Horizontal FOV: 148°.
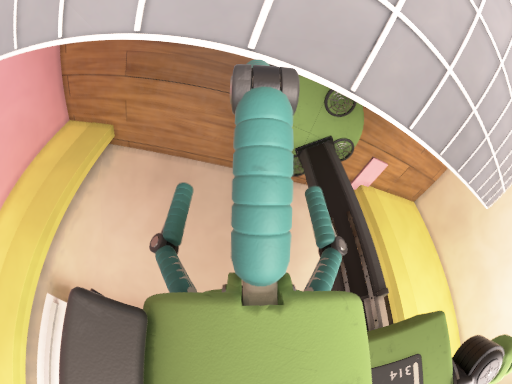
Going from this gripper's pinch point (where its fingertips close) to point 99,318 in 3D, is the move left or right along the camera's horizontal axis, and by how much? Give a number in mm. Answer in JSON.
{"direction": "left", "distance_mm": 33}

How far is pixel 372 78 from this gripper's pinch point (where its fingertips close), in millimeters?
144

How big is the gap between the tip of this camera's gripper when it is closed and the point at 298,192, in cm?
118.7

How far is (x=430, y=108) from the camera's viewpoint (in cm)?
15.6

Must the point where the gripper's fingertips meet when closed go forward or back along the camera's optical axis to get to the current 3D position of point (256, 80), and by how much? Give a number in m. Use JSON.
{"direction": "back", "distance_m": 0.089}

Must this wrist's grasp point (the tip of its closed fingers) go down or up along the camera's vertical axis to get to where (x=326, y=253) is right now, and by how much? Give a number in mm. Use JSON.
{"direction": "down", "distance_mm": 60}

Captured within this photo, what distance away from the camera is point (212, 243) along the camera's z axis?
0.867m

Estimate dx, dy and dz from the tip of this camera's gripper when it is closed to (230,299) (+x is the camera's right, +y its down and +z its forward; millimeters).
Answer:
(-2, 44, -92)

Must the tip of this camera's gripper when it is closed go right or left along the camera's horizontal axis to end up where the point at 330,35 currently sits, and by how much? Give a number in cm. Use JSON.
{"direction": "right", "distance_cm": 6.4}

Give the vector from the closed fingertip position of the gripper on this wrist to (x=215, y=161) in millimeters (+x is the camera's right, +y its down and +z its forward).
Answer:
(-245, -165, 1056)

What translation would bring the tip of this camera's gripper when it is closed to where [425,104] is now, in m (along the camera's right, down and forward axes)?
(0.198, -0.079, 0.023)

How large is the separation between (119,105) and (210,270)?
985 millimetres

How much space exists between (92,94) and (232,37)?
3.860ft

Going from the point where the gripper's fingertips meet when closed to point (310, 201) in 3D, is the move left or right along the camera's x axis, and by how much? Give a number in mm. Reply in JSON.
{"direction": "right", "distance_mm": 43}

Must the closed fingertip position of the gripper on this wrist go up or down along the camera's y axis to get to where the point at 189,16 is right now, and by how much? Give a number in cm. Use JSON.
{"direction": "up", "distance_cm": 11.5}

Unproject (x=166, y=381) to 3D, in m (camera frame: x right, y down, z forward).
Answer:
(-0.019, 0.041, 0.026)

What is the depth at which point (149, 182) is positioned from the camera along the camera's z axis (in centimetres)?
95.4

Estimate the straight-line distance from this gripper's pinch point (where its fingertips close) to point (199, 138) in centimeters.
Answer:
101.4

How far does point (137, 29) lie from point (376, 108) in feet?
0.772

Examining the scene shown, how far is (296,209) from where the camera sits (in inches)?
46.31
